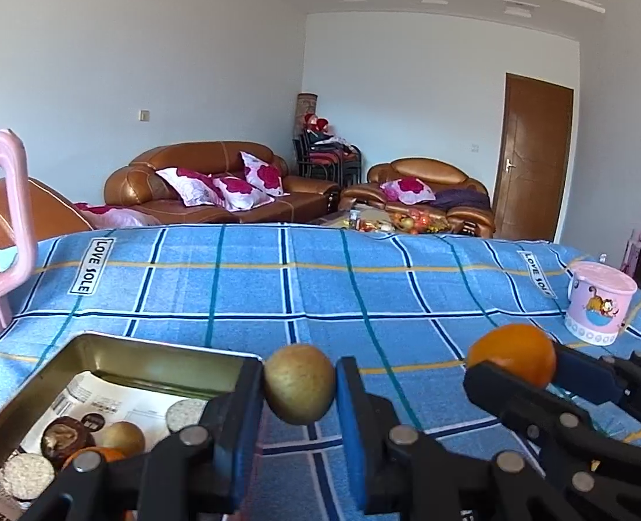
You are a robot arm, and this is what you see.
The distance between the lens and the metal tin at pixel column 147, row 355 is 8.9 inches.
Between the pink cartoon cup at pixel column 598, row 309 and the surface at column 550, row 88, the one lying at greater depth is the surface at column 550, row 88.
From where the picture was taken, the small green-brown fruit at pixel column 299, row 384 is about 4.2 inches away.
